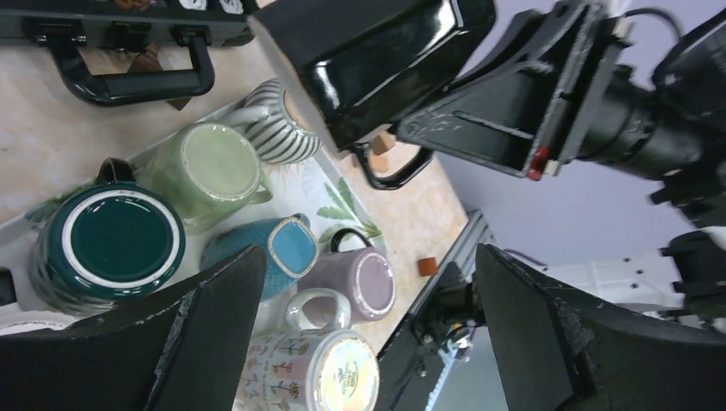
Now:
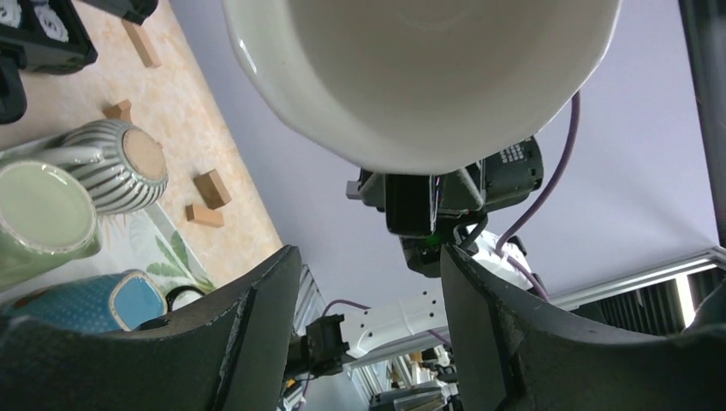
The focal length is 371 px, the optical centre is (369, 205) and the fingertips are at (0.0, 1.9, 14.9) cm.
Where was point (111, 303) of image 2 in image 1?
[270, 244]
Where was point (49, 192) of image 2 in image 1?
[224, 149]
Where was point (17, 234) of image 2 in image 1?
[202, 185]
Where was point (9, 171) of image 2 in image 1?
[194, 133]
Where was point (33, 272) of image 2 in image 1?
[221, 215]
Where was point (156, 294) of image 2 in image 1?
[308, 237]
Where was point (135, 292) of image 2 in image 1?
[290, 235]
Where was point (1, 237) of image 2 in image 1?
[191, 188]
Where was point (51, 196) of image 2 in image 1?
[226, 152]
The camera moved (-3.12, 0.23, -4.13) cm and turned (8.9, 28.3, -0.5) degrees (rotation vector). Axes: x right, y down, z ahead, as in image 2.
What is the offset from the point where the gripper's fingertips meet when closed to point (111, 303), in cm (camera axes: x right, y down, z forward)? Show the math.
Match in image 1: (270, 244)
Lens distortion: small
With the camera's turn undone = (270, 244) rotated by (-8.9, -28.3, 0.5) degrees = (9, 326)
Disparity in x = 9 - 111 = -102 px
Pixels from centre = 9 - 369 = -360 px
Depth = (focal length * move right - pixels from centre * move ahead) / disparity = (371 * (-3.12) - (-360) * (-4.13)) / (-102) = (-1157.52 - 1486.8) / (-102) = -2644.32 / (-102) = 25.9 cm
Right of the camera ≈ -18.2 cm
Down from the camera ≈ 7.0 cm
Offset = (right, down, depth) - fingertips = (-18.2, 7.0, 25.9) - (0.0, 1.9, 14.9) = (-18.2, 5.1, 11.0) cm
Between the fingers? no
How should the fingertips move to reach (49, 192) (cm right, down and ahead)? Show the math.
Match in image 1: (224, 149)
Lens distortion: small
With the camera's turn undone = (224, 149) rotated by (-8.9, -28.3, 0.5) degrees = (-62, 194)
Disparity in x = -62 - 49 = -111 px
Pixels from centre = -62 - 369 = -431 px
Depth = (focal length * move right - pixels from centre * move ahead) / disparity = (371 * (-3.12) - (-431) * (-4.13)) / (-111) = (-1157.52 - 1780.03) / (-111) = -2937.55 / (-111) = 26.5 cm
Right of the camera ≈ -23.2 cm
Down from the camera ≈ -1.0 cm
Offset = (right, down, depth) - fingertips = (-23.2, -1.0, 26.5) - (0.0, 1.9, 14.9) = (-23.2, -2.9, 11.6) cm
Between the fingers? no
